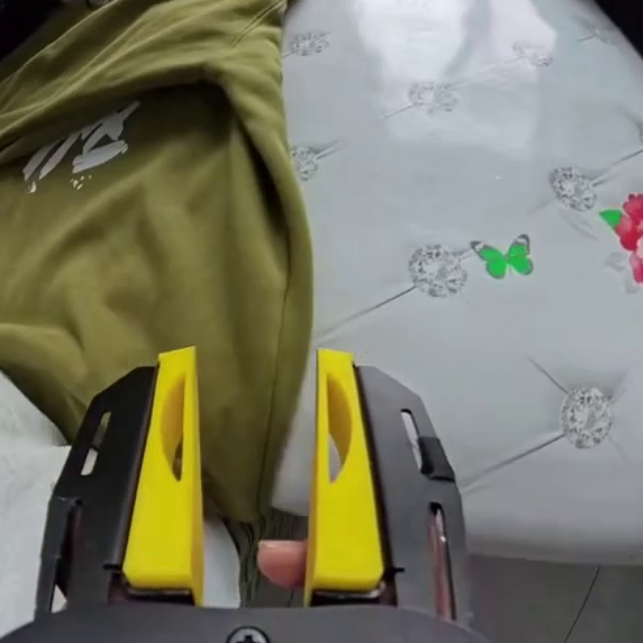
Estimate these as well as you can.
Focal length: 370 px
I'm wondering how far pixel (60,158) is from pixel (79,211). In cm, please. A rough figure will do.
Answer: 12 centimeters
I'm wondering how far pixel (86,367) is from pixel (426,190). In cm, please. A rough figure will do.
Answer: 33 centimeters
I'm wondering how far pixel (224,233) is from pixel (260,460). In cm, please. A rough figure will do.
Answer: 19 centimeters
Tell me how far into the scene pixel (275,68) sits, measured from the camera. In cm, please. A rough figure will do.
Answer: 30 centimeters
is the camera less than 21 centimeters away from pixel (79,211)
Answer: no
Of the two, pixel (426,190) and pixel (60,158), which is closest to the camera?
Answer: pixel (426,190)
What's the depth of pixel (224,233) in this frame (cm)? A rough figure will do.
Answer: 29 centimeters
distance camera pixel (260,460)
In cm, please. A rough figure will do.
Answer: 26 centimeters
